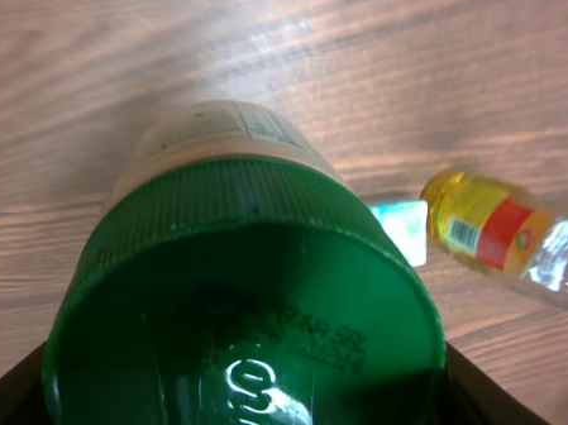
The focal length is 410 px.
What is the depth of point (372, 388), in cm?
6.8
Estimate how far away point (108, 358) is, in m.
0.06
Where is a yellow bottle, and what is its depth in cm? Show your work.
Location: (542, 252)
Edge pixels: (514, 288), (552, 209)
Size in pixels = sqrt((552 - 514)**2 + (288 - 209)**2) = 88 px
Physical size ~ 5.1 cm
Distance = focal length * physical size / size in pixels = 410 * 5.1 / 88 = 23.8 cm
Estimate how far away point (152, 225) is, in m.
0.06
